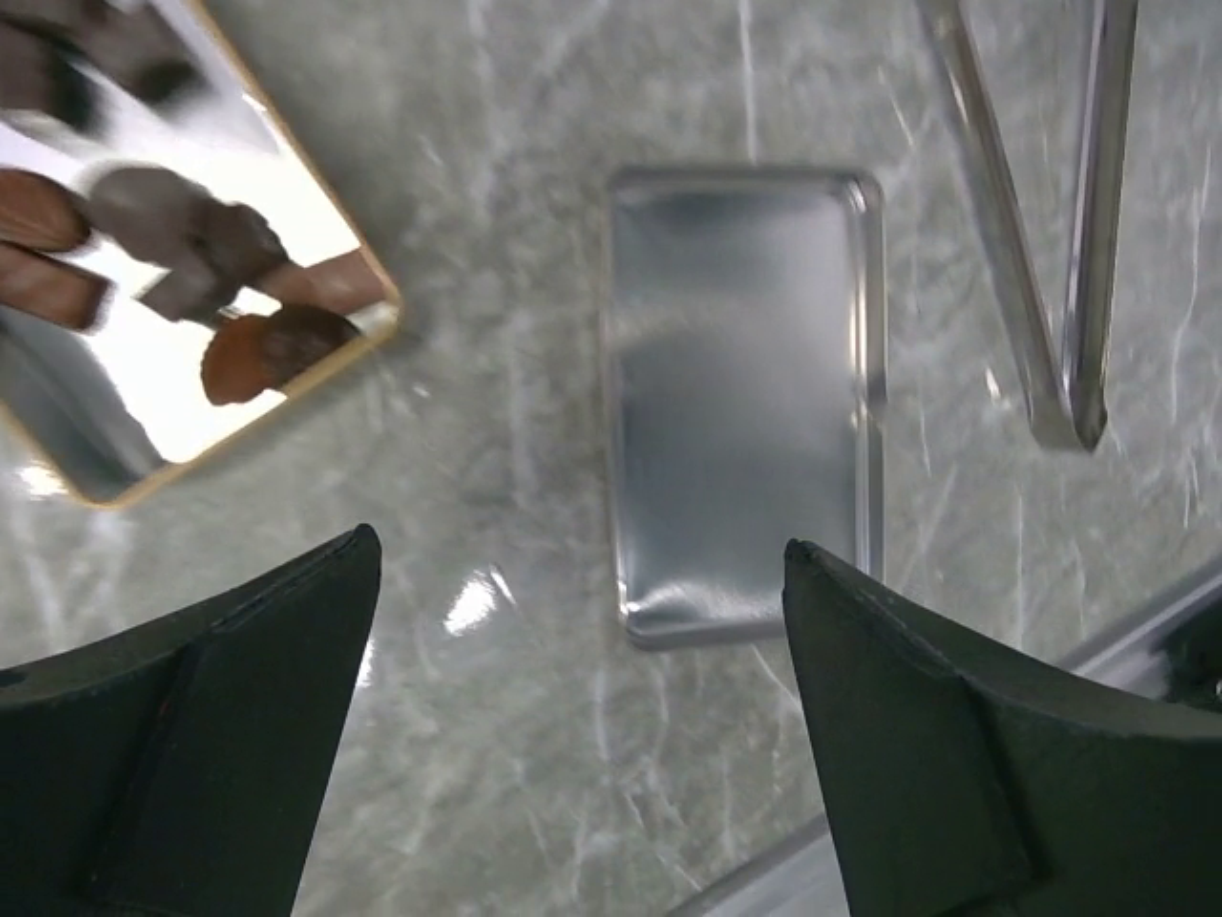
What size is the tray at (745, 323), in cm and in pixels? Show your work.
Actual size ≈ 19.8 cm
Opposite edges: (744, 170), (744, 639)
Apparent size = 639 − 170 = 469 px
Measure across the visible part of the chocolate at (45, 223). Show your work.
Actual size ≈ 2.3 cm
Opposite edges: (45, 178), (45, 251)
Apparent size = 251 − 178 = 73 px
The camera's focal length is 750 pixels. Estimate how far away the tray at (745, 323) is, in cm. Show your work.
Distance = focal length × actual size / apparent size = 750 × 19.8 / 469 = 31.7 cm
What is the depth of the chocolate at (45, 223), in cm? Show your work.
Distance = focal length × actual size / apparent size = 750 × 2.3 / 73 = 23.6 cm
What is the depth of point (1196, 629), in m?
0.381
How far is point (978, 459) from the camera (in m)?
0.344
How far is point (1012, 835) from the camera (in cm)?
6.6
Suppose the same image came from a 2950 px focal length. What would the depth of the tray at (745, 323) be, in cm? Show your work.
Distance = focal length × actual size / apparent size = 2950 × 19.8 / 469 = 124.5 cm
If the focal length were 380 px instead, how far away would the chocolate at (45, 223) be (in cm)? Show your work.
Distance = focal length × actual size / apparent size = 380 × 2.3 / 73 = 12.0 cm
